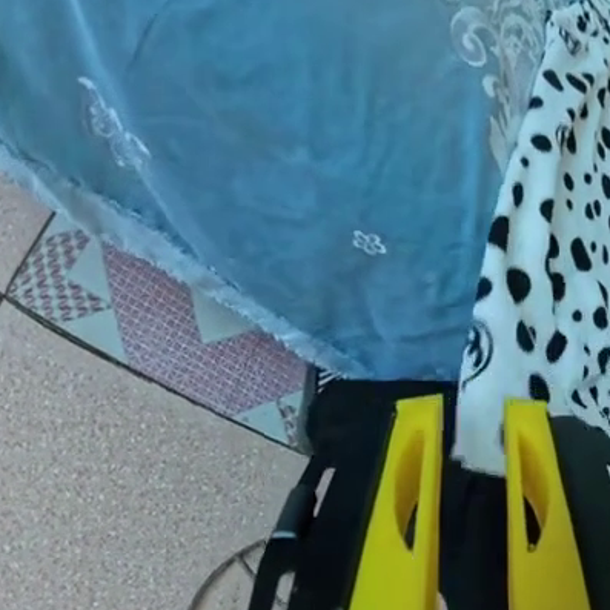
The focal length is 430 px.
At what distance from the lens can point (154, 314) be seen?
84.4 cm

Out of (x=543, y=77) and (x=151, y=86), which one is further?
(x=543, y=77)

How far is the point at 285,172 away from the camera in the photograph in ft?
1.034

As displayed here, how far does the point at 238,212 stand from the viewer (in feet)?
1.243

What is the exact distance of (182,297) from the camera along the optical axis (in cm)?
86.8

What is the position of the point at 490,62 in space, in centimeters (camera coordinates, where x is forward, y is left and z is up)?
(34.2, -14.2, 22.6)

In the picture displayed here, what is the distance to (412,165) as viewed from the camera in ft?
0.971

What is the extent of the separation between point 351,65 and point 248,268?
0.786ft

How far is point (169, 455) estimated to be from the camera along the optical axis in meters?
0.823

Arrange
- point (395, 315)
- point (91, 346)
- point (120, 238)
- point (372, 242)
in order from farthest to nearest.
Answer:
1. point (91, 346)
2. point (120, 238)
3. point (395, 315)
4. point (372, 242)

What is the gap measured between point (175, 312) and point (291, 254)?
0.522 meters

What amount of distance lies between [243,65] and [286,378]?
0.750 m

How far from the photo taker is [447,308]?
14.23 inches

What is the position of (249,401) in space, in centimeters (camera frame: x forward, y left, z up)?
(90.6, 12.0, -19.3)

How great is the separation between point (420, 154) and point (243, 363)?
683mm

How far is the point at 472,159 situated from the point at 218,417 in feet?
2.358

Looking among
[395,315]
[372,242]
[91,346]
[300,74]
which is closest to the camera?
[300,74]

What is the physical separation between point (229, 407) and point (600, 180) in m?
0.764

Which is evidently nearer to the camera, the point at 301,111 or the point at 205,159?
the point at 301,111

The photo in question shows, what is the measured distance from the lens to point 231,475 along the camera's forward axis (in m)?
0.867

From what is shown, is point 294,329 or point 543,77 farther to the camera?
point 294,329

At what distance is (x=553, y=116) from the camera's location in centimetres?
36.3

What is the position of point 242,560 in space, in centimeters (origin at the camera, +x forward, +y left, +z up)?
(84.4, 17.0, -52.6)
